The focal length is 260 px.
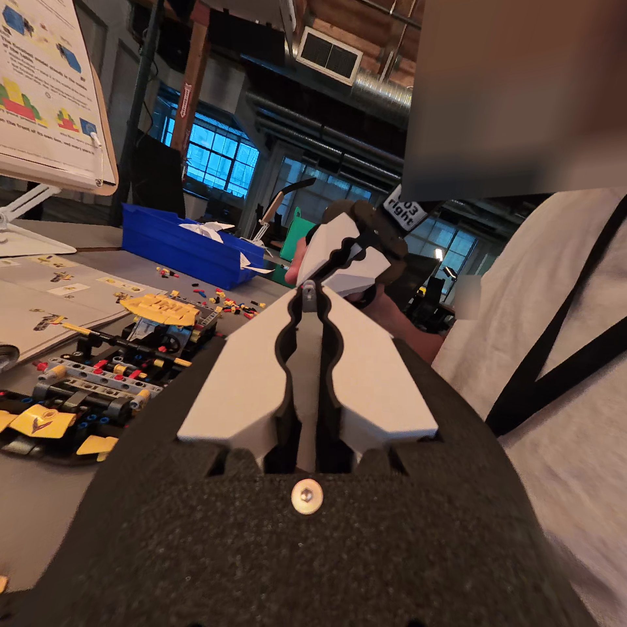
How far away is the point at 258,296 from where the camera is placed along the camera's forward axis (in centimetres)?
67.7

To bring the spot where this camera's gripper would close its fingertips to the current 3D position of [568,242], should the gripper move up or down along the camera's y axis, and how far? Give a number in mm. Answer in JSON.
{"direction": "up", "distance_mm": 44}

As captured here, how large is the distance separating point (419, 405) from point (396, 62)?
485.4 centimetres

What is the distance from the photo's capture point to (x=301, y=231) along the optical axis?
5.087 feet

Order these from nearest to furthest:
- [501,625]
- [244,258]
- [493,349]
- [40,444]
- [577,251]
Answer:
[501,625], [40,444], [577,251], [493,349], [244,258]

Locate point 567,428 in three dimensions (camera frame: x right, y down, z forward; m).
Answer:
(0.171, 0.078, 0.177)

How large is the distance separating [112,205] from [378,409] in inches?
38.56

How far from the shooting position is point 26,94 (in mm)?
362

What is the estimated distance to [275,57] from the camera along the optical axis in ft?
2.473

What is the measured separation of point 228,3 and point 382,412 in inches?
41.94

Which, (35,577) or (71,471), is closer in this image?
(35,577)

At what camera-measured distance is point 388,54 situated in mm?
3106

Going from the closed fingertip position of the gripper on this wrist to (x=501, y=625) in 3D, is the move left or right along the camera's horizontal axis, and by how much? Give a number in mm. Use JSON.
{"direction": "right", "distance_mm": 26}

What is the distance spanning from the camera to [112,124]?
421.1cm

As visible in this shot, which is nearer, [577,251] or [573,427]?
[573,427]

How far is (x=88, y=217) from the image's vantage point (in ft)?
11.441

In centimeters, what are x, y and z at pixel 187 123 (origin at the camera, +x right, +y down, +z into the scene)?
(-182.7, -276.8, 382.7)

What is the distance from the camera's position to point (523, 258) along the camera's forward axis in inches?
9.97

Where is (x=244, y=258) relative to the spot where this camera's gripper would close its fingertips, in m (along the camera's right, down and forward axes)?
(-0.201, -0.146, 0.611)

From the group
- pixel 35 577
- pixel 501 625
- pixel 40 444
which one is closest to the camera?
pixel 501 625

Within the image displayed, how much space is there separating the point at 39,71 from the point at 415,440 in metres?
0.645

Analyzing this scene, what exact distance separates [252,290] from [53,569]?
26.78 inches

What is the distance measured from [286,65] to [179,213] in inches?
112.74

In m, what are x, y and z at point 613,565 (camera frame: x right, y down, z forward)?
(0.155, 0.130, 0.136)

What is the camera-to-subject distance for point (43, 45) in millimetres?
382

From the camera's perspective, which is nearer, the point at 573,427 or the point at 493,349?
the point at 573,427

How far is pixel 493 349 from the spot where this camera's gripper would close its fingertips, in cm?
20.7
